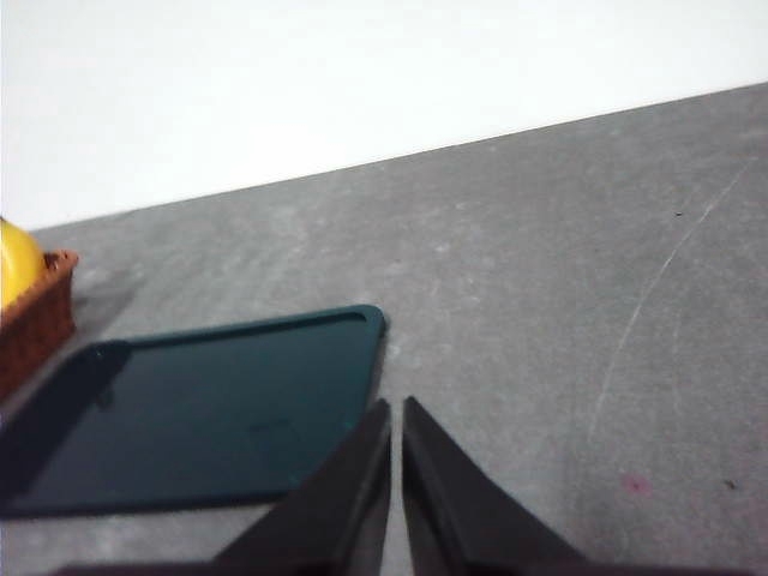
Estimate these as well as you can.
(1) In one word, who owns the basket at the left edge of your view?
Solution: Unknown
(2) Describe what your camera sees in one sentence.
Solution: A dark, shallow tray sits on a worn grey surface, with part of a reddish-brown basket holding something yellow at the left edge and dark gripper fingers at the bottom.
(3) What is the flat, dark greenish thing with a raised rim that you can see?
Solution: A shallow tray
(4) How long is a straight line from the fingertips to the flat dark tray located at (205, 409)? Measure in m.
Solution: About 0.263 metres
